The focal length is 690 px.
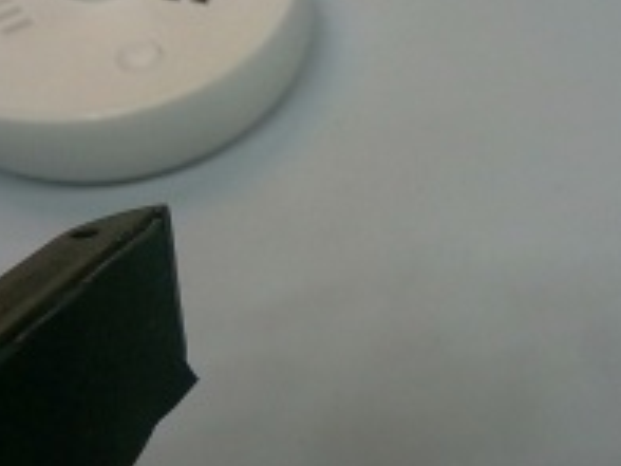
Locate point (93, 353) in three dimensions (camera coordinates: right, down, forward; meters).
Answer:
(-0.022, 0.013, 0.080)

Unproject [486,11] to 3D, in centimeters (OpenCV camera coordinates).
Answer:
(6.3, -8.1, 24.0)

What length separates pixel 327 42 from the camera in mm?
237

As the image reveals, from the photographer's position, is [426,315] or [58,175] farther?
[58,175]

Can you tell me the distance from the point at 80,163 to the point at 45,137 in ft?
0.034

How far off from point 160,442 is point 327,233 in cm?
6.7

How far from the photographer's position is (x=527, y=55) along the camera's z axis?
0.226 m

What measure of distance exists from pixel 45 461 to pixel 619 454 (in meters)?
0.129

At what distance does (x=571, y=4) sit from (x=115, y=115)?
161 mm

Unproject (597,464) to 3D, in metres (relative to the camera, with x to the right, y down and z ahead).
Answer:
(0.067, 0.054, 0.153)

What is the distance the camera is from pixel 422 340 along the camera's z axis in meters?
0.175

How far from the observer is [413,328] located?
6.96 inches

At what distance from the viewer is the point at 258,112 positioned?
206 millimetres

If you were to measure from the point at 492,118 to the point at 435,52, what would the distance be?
0.113 ft

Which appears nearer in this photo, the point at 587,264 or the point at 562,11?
the point at 587,264

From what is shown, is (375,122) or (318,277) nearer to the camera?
(318,277)

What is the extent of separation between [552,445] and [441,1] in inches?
6.35

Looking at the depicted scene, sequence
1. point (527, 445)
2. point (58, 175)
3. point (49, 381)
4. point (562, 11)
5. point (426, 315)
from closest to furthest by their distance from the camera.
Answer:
1. point (49, 381)
2. point (527, 445)
3. point (426, 315)
4. point (58, 175)
5. point (562, 11)

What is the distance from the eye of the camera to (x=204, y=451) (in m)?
0.167

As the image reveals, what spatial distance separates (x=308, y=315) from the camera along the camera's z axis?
0.182 meters

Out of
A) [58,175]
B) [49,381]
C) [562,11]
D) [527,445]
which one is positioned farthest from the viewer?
[562,11]

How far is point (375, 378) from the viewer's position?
0.561ft

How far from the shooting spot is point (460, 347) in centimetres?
17.2
